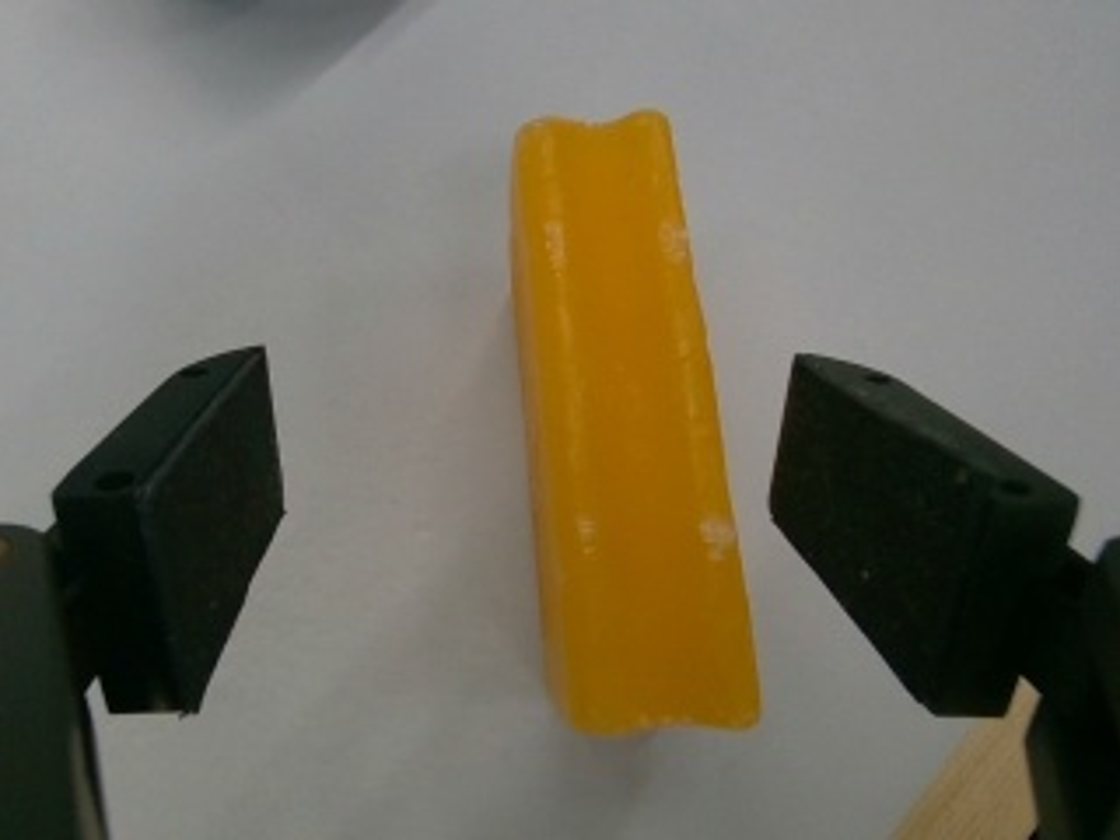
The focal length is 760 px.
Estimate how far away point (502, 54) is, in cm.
22.7
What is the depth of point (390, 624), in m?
0.180
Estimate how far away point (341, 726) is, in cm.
17.4
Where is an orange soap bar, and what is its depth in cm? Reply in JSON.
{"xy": [649, 638], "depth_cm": 11.4}
